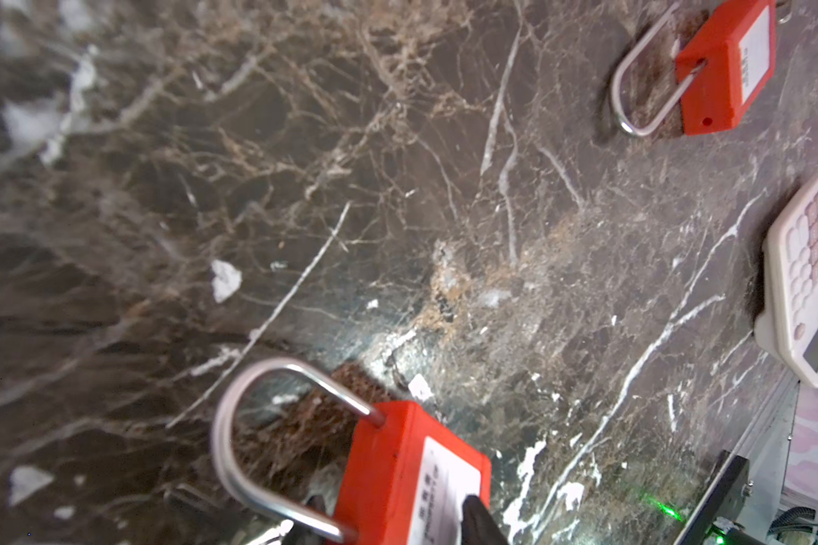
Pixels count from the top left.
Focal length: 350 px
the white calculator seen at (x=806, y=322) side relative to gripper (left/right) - right
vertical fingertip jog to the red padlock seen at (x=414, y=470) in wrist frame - up 0.015 m
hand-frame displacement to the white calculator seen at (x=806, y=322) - right 0.358 m, down 0.053 m, forward 0.200 m
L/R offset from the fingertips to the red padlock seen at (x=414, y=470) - right 0.006 m
